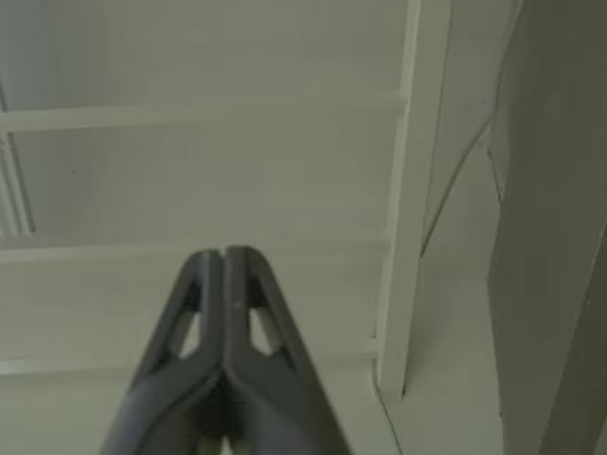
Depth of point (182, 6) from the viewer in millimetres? 824
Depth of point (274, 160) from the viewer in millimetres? 987
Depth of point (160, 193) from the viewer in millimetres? 990
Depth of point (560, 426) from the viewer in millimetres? 924
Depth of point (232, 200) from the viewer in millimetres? 1012
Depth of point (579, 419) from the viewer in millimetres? 920
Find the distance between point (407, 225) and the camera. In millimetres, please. 894
